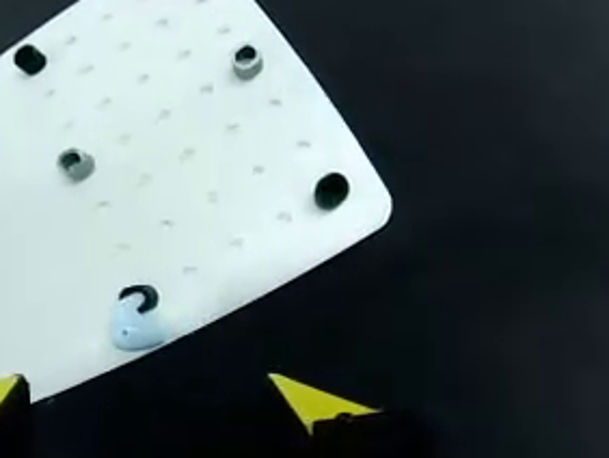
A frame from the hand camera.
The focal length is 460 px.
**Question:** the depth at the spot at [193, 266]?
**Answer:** Roughly 16.7 cm.

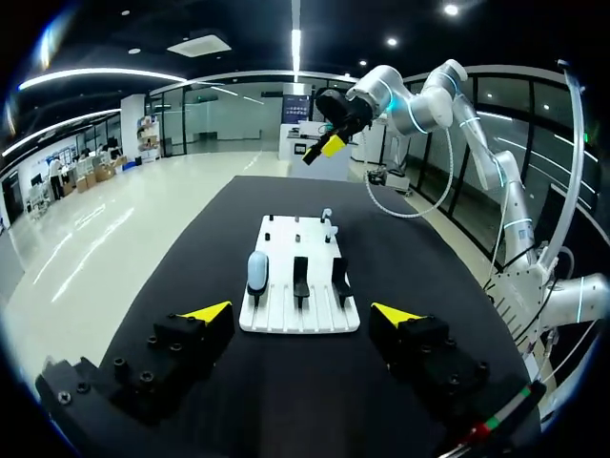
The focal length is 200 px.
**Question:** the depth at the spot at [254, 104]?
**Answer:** Roughly 417.9 cm.

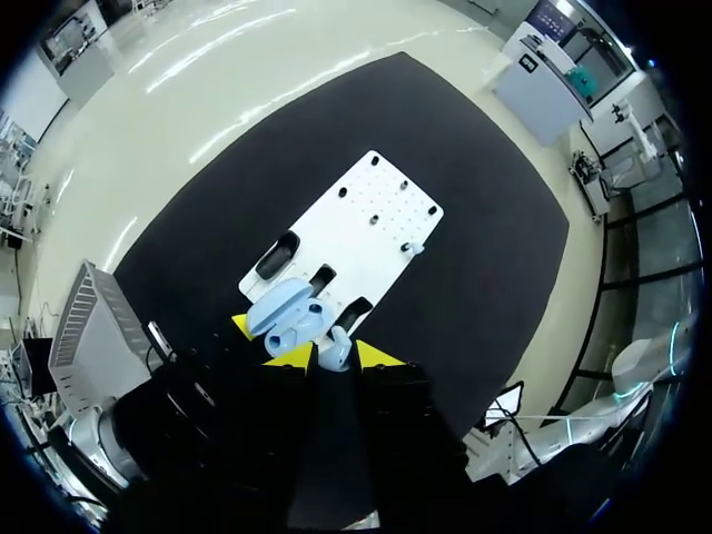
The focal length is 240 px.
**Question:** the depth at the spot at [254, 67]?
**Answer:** Roughly 41.5 cm.

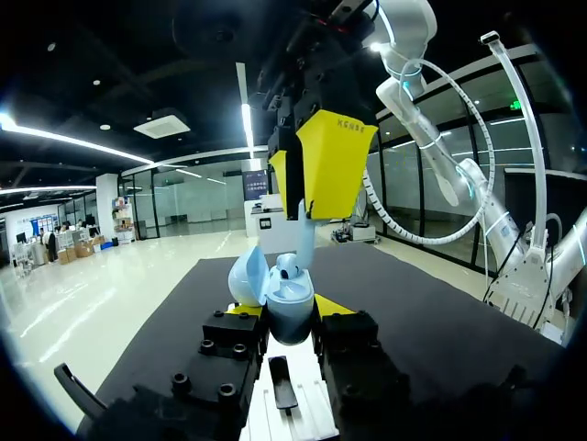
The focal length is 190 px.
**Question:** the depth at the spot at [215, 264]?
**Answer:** Roughly 65.4 cm.

